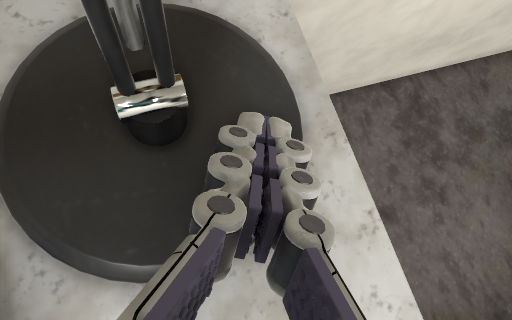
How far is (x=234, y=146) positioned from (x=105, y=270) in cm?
9.3

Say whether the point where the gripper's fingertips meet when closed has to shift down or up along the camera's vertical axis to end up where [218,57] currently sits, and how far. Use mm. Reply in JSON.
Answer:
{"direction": "up", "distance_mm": 58}

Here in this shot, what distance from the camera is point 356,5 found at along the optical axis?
73.0 cm

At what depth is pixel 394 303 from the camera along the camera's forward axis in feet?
0.637

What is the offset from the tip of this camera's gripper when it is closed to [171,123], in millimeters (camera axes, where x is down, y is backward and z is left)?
(-14, -12, 43)

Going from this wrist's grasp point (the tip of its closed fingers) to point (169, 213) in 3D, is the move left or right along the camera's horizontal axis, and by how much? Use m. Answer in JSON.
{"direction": "left", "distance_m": 0.046}

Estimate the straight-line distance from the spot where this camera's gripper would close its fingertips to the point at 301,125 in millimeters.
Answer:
62

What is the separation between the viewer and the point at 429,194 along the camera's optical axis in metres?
1.138

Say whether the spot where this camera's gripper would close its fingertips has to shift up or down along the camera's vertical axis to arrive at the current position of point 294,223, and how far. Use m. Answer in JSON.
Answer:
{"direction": "down", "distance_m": 0.021}

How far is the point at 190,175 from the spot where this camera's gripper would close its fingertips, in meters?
0.047

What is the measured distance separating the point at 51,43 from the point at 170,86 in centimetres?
9.1

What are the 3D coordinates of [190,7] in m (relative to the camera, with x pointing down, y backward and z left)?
(-0.098, -0.215, 0.042)

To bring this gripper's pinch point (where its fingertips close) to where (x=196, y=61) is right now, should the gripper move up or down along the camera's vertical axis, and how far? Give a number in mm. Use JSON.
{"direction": "up", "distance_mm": 55}

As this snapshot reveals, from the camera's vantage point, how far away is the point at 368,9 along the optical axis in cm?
76.0

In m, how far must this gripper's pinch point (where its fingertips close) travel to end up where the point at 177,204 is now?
0.055

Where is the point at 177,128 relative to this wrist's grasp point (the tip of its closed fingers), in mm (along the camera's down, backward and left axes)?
(-13, -22, 42)

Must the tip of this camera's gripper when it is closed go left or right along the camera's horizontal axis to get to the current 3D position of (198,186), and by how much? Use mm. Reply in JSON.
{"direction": "left", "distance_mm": 32}

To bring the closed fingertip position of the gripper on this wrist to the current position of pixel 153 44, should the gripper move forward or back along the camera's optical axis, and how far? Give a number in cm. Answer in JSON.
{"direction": "back", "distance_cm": 2.0}

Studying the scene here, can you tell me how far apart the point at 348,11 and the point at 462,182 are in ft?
2.588

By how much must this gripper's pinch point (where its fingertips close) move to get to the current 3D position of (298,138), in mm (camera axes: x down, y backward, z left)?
(-9, -49, -23)
